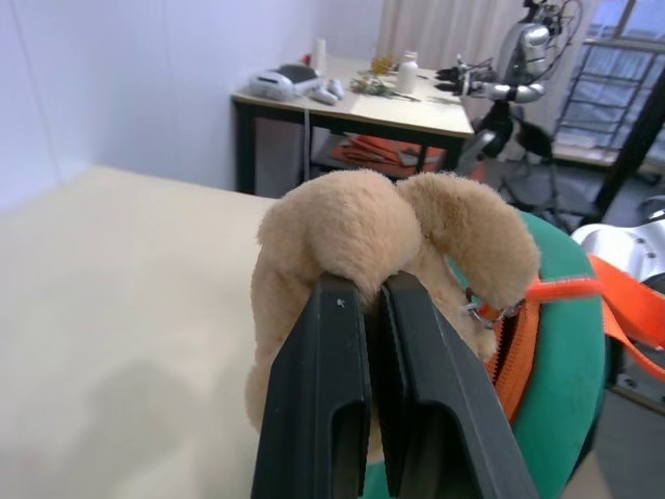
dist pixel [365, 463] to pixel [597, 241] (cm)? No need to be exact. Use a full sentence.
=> The actual distance between pixel [365, 463] and pixel [597, 241] is close to 31 cm.
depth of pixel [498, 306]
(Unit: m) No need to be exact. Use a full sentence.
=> The camera sees pixel [498, 306] at a depth of 0.11 m.
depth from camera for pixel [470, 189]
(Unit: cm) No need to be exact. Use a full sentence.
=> The camera sees pixel [470, 189] at a depth of 11 cm.
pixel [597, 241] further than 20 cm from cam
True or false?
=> true
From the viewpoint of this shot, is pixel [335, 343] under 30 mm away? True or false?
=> false
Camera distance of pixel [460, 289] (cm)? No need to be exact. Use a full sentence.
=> Along the camera's viewing axis, pixel [460, 289] is 12 cm out.
